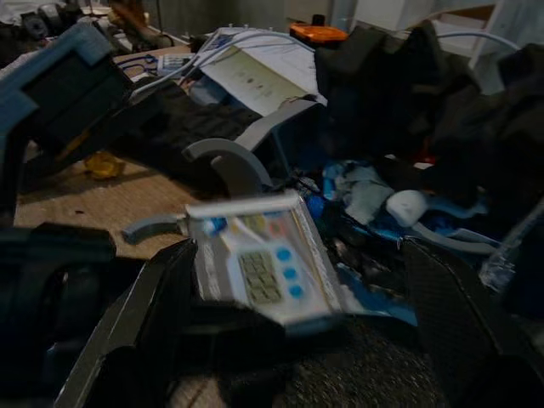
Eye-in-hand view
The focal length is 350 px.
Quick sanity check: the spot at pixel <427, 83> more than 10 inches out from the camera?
no

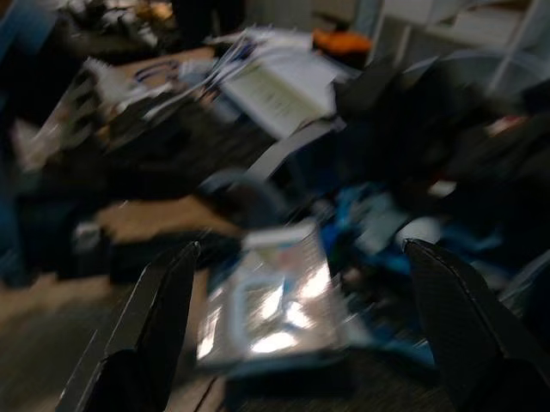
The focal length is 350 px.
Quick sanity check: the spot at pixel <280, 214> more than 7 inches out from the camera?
yes

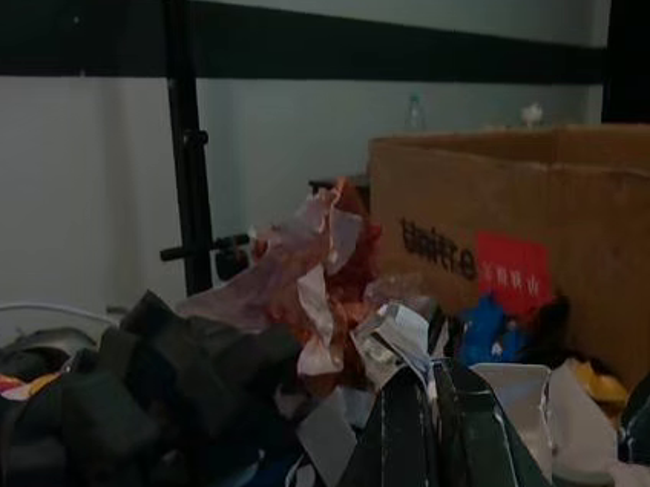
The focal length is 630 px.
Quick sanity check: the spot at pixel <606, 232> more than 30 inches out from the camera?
no

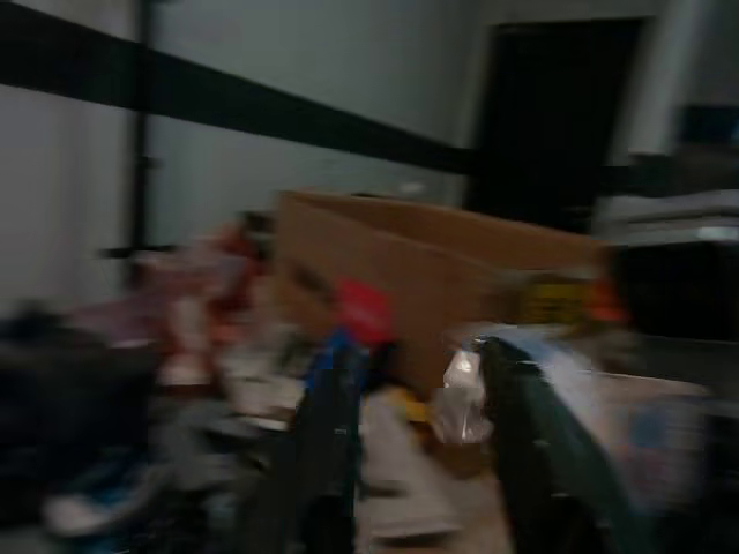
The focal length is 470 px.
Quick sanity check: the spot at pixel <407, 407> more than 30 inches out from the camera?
no

